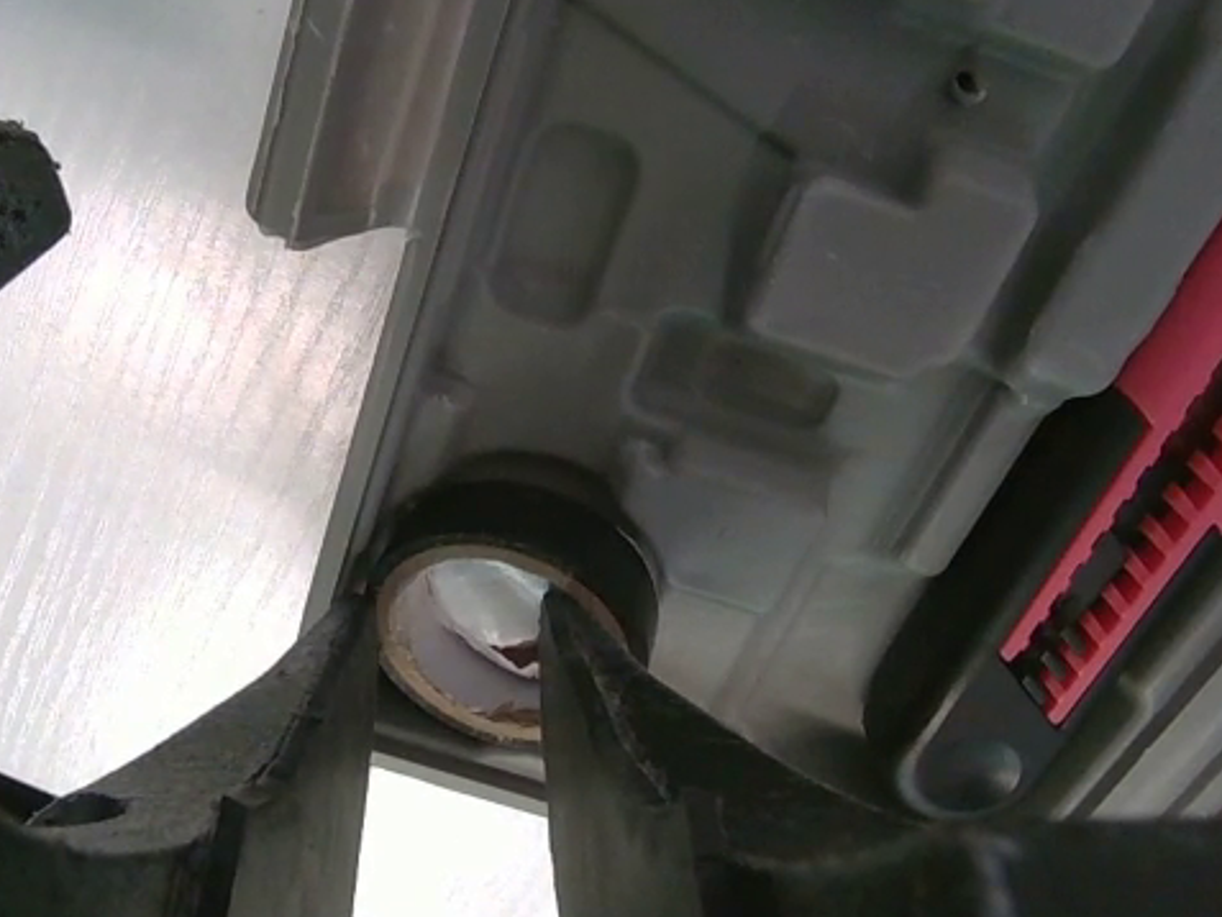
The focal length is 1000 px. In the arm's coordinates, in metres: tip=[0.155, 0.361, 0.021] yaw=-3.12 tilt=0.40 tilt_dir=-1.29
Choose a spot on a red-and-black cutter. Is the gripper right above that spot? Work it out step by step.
Red-and-black cutter: at (1141, 472)
Going straight down, the gripper lands at: (452, 605)
Offset right in the image ~ 0.088 m
Offset up in the image ~ 0.030 m
Image right, in the arm's axes = (cos(yaw), sin(yaw)) = (cos(-3.12), sin(-3.12)) = (-1.000, -0.022)
Image up, in the arm's axes = (-sin(yaw), cos(yaw)) = (0.022, -1.000)
Move = offset right * image right + offset up * image up = 0.088 * (-1.000, -0.022) + 0.030 * (0.022, -1.000) = (-0.087, -0.032) m
Goal = tip + move = (0.155, 0.361) + (-0.087, -0.032) = (0.068, 0.329) m
Length of the move = sqrt((-0.087)**2 + (-0.032)**2) = 0.093 m
Lined up (within 0.02 m)? 0.093 >= 0.02, so no
